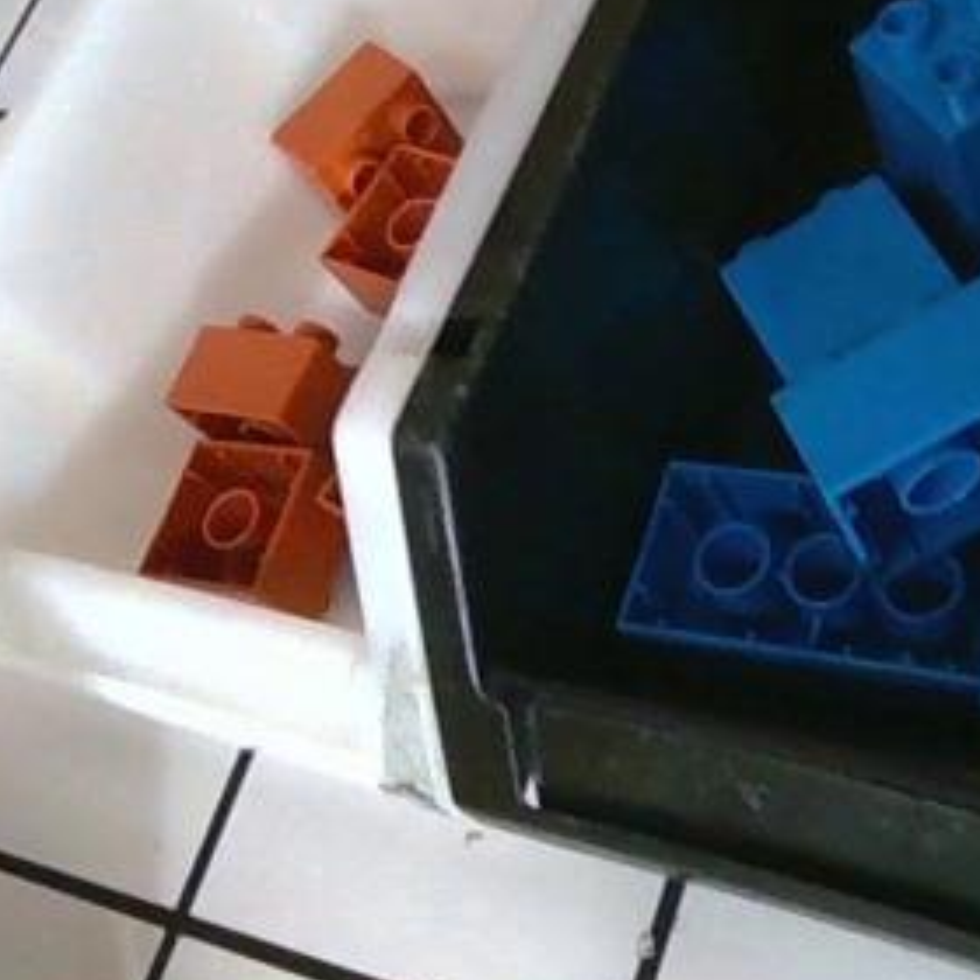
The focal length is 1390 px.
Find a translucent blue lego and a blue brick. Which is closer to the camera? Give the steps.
Translucent blue lego: at (939, 425), depth ≈ 18.5 cm
Blue brick: at (852, 267), depth ≈ 22.8 cm
Comparison: 18.5 < 22.8
Answer: translucent blue lego
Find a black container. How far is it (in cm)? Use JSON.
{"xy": [596, 358], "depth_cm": 21.3}
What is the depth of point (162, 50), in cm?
27.5
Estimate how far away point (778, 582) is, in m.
0.225
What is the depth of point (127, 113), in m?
0.272
